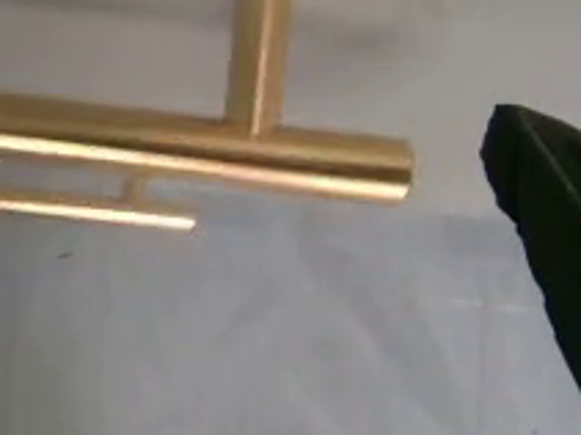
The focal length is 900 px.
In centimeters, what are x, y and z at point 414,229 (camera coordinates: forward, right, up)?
(59.0, 7.3, -0.7)

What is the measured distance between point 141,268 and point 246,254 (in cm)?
6.5

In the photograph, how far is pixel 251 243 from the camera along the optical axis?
22.29 inches

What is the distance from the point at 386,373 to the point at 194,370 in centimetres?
11.8

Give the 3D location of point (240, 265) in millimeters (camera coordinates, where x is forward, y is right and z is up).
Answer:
(564, -32, -30)

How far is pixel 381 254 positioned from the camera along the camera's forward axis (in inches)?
23.03

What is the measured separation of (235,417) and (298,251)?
4.23 inches

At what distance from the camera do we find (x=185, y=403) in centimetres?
55.3

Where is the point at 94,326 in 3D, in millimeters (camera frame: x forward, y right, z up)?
(540, -118, -67)

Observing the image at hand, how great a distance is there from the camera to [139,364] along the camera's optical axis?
0.546 meters

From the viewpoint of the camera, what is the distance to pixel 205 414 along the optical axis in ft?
1.823

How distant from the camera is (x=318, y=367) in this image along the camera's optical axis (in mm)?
572

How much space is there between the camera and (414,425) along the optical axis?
0.585 meters

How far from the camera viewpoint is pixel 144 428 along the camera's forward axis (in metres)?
0.548

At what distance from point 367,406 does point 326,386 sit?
0.028 metres

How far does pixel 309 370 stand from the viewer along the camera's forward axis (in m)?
0.571
